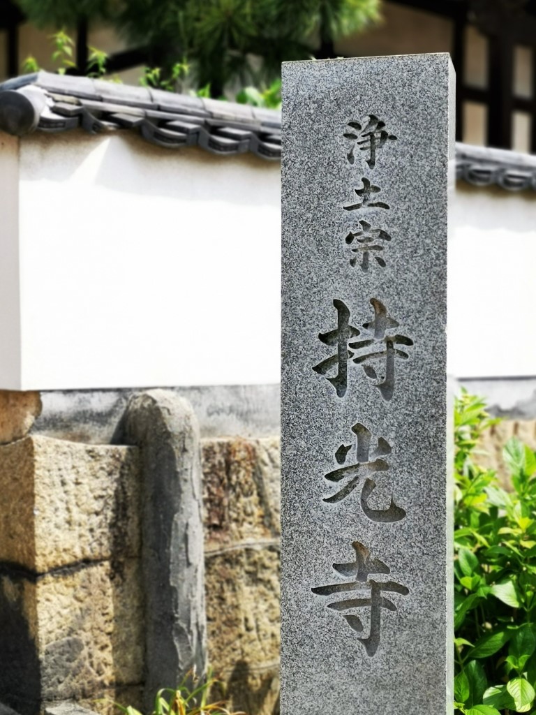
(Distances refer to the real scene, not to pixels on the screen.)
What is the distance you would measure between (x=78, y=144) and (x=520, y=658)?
2.83 m

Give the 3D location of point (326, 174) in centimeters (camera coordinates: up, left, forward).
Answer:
(64, -20, 347)

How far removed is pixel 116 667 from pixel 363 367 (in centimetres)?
196

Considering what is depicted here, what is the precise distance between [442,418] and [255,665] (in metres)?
2.06

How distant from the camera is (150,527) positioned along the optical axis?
445 cm

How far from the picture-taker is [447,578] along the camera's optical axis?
3.39m

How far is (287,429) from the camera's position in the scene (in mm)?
3516

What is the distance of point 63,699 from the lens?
14.0 feet

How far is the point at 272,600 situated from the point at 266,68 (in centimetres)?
390

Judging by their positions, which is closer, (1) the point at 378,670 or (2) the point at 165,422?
(1) the point at 378,670

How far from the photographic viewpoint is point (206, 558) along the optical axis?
4715mm

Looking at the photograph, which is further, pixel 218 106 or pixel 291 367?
pixel 218 106

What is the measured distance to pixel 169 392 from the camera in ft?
15.2

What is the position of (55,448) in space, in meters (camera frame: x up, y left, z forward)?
(-0.39, 0.91, 4.31)

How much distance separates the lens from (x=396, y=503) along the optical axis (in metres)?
3.41

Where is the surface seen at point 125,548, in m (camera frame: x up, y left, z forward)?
(-0.85, 0.64, 4.48)

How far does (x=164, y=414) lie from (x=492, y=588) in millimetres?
1576

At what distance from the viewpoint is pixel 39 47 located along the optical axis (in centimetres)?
969

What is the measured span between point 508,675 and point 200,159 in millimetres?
2703

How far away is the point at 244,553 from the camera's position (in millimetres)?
4855

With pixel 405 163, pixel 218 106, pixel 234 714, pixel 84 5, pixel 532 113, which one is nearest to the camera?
pixel 405 163

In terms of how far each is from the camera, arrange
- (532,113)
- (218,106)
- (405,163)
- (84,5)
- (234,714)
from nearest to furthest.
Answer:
1. (405,163)
2. (234,714)
3. (218,106)
4. (84,5)
5. (532,113)

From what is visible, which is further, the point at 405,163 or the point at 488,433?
the point at 488,433
